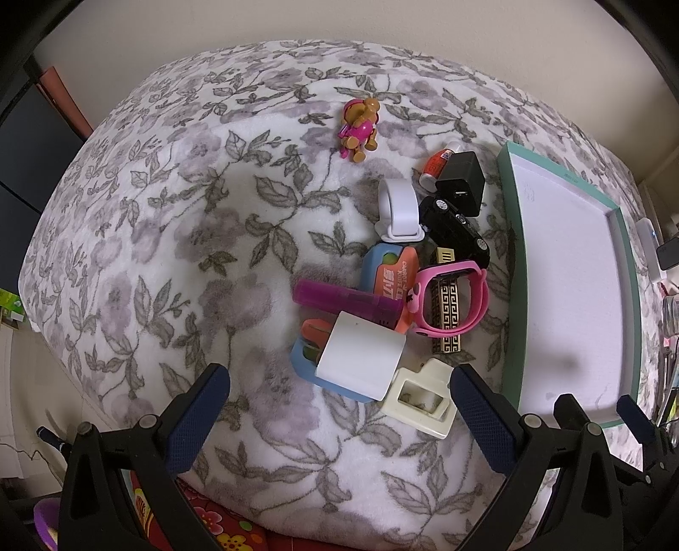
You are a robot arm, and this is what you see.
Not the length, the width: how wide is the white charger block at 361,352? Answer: 41 mm
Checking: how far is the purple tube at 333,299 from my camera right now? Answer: 178 mm
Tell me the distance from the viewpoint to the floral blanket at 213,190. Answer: 231 mm
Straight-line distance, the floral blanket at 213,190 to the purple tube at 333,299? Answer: 174 mm
